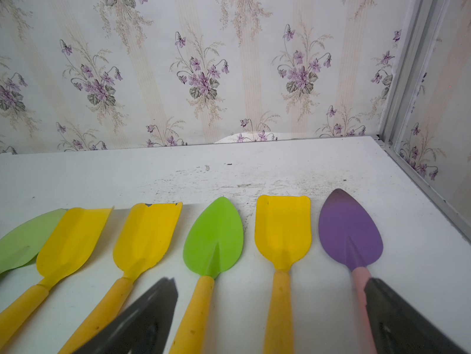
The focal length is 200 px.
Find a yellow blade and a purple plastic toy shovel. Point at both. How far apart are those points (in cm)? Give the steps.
Yellow blade: pixel (282, 230), depth ≈ 25.6 cm
Purple plastic toy shovel: pixel (349, 234), depth ≈ 25.6 cm
Gap in the image plane ≈ 8.6 cm
Depth gap = 25.6 − 25.6 = 0.0 cm
Total distance = √(gap in the image plane² + depth gap²) = √(8.6² + 0.0²) = 8.6 cm
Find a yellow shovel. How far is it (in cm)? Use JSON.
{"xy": [145, 237], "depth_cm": 25.4}
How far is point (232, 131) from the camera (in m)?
0.52
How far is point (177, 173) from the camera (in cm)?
38.3
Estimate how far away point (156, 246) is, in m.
0.25
